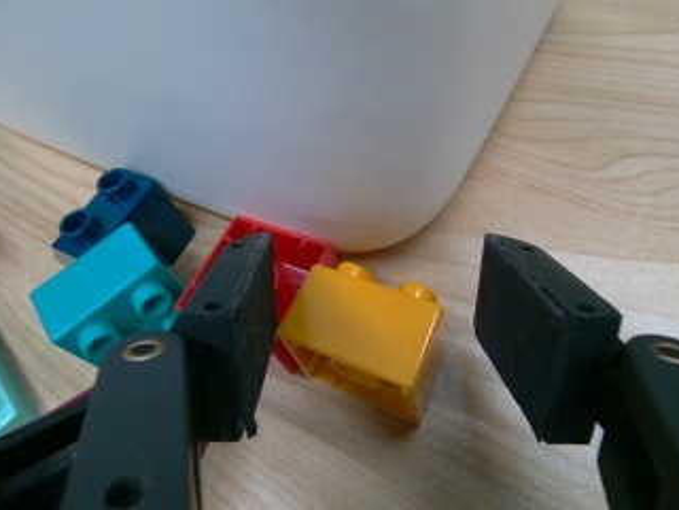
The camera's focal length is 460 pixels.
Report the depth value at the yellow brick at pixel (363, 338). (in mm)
95
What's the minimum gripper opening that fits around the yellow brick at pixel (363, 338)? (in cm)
3
